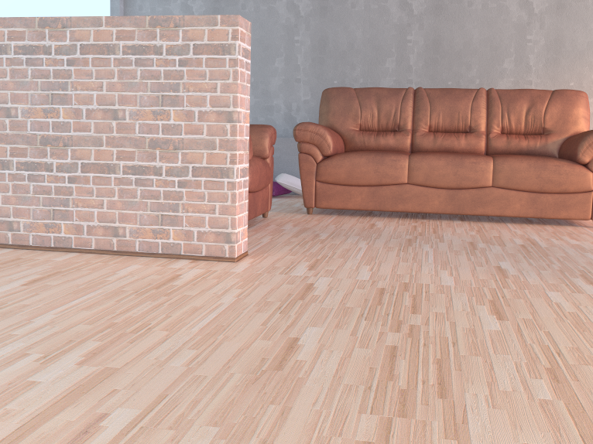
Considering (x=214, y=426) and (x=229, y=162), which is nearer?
(x=214, y=426)

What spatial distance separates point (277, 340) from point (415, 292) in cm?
79

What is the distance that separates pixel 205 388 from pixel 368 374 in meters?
0.39

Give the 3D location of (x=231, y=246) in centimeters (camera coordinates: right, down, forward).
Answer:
(-28, 11, 300)

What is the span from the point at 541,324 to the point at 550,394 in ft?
2.00

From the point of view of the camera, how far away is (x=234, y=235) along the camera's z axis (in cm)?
299

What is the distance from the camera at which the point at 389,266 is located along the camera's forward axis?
2994 millimetres

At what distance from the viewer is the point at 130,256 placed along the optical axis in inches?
121

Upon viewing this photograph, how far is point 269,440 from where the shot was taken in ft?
4.15

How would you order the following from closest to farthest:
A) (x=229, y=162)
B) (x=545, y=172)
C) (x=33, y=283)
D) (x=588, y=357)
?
(x=588, y=357)
(x=33, y=283)
(x=229, y=162)
(x=545, y=172)

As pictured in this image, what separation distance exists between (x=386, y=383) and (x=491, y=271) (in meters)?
1.52

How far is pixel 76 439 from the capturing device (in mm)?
1248

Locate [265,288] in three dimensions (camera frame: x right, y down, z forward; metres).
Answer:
(-0.11, 0.24, 2.50)

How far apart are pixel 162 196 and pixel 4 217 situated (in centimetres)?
79

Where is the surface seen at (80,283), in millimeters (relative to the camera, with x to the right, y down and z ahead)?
(-789, 225, 2513)

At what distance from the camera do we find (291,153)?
6.43 metres

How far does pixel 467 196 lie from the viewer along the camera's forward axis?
15.2 feet

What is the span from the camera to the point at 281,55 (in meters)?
6.51

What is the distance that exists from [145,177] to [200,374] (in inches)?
63.2

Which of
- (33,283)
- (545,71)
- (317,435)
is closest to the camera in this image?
(317,435)

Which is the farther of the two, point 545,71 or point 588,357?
point 545,71

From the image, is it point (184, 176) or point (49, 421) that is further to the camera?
point (184, 176)

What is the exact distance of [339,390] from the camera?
152 cm
